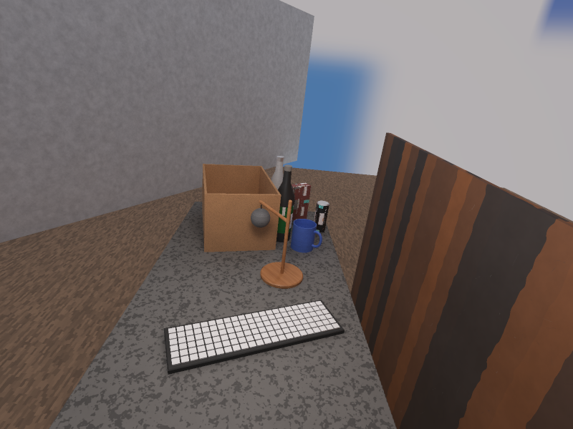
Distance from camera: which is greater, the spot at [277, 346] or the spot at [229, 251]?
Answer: the spot at [229, 251]
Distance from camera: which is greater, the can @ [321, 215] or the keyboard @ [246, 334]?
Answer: the can
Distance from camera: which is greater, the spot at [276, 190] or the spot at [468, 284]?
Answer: the spot at [276, 190]
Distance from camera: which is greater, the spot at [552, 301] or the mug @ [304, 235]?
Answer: the mug @ [304, 235]
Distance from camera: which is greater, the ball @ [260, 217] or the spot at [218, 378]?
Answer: the ball @ [260, 217]
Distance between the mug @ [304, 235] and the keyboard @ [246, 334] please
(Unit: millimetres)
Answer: about 492 mm
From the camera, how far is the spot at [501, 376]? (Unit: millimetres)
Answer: about 686 mm
